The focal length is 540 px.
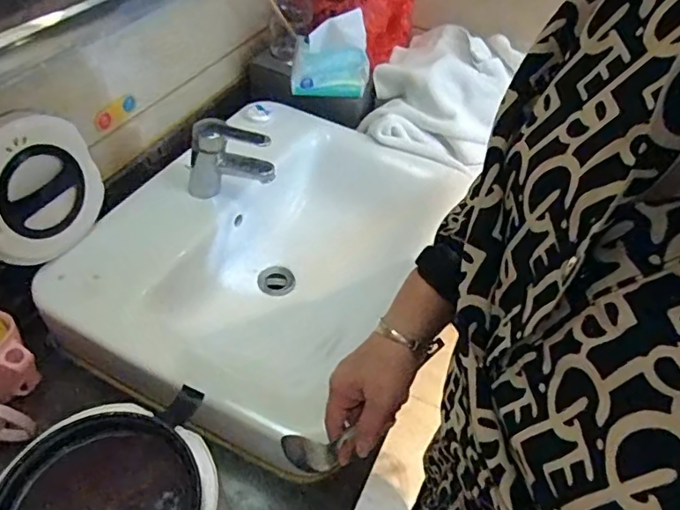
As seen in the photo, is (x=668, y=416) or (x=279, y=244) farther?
(x=279, y=244)

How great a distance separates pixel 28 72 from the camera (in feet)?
1.912

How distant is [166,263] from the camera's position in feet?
2.349

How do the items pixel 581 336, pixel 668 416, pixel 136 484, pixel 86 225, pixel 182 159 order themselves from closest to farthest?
pixel 668 416 → pixel 581 336 → pixel 136 484 → pixel 86 225 → pixel 182 159

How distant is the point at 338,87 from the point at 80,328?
0.565 meters

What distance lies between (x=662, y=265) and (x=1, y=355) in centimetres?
65.5

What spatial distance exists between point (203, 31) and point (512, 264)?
0.746m

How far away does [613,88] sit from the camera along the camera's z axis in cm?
21.7

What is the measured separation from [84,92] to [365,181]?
0.432 meters

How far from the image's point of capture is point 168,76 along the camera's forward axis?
814 mm

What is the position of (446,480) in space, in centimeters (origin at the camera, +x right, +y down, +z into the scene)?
(8.7, 18.4, 44.1)

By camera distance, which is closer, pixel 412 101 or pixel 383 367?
pixel 383 367

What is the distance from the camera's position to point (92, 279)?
2.197 ft

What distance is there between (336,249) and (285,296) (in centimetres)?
10.7

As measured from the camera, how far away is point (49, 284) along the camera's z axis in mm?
646

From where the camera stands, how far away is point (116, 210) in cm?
74.3

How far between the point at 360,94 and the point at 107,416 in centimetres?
67.3

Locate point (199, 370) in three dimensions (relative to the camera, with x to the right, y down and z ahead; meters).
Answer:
(-0.166, 0.136, 0.638)

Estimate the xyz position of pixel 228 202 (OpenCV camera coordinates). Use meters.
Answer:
(-0.161, -0.077, 0.778)

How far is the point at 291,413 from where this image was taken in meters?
0.631

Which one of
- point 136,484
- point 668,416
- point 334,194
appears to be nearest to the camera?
point 668,416

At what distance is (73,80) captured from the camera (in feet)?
2.121

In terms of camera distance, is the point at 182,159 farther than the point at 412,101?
No
